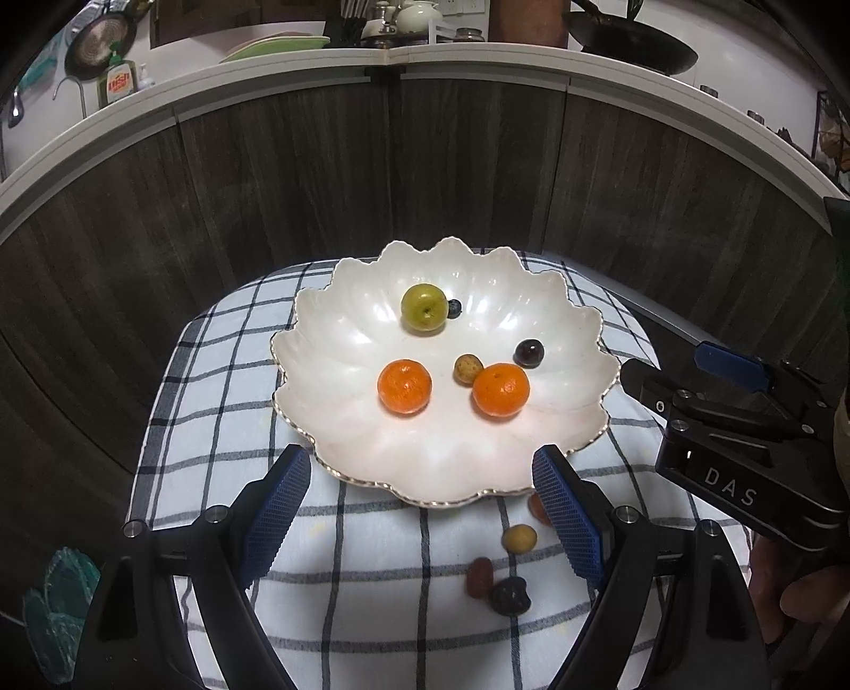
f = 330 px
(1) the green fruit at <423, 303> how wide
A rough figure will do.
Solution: Roughly 47 millimetres
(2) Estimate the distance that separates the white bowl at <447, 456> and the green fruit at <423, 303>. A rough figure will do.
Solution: Roughly 147 millimetres
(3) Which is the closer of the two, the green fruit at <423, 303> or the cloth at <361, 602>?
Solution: The cloth
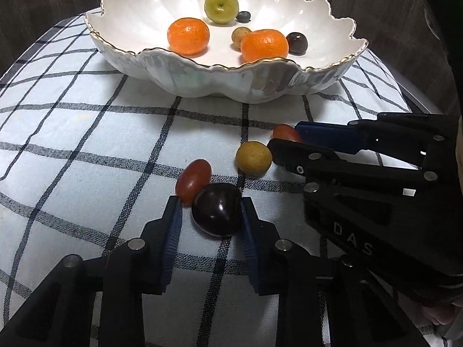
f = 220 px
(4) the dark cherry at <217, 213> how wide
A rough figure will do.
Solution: Roughly 25 millimetres
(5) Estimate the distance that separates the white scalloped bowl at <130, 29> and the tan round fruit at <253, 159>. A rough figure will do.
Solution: Roughly 209 millimetres
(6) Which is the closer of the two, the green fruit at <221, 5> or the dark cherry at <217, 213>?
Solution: The dark cherry
